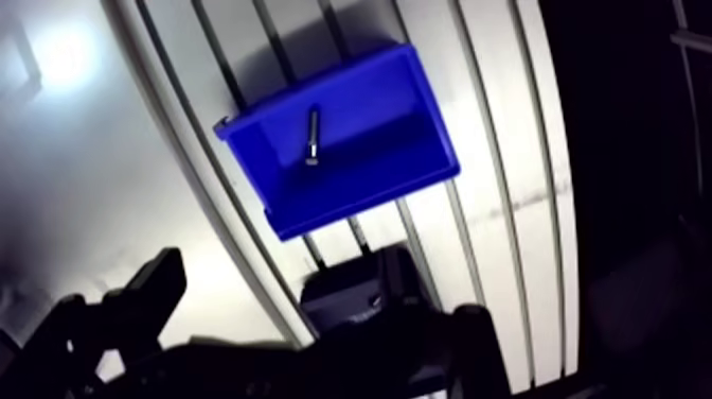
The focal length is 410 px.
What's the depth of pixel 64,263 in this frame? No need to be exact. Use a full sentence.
The estimated depth of pixel 64,263 from the camera is 419 mm.

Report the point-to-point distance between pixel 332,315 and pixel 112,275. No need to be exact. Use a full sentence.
In the real scene, pixel 332,315 and pixel 112,275 are separated by 270 mm, point to point.

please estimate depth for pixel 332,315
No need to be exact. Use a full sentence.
The distance from the camera to pixel 332,315 is 443 mm.

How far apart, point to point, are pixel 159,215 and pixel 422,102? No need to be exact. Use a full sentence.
Measured point to point, pixel 159,215 and pixel 422,102 are 279 mm apart.

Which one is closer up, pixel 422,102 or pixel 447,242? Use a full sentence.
In the comparison between pixel 422,102 and pixel 447,242, the closer to the camera is pixel 422,102.

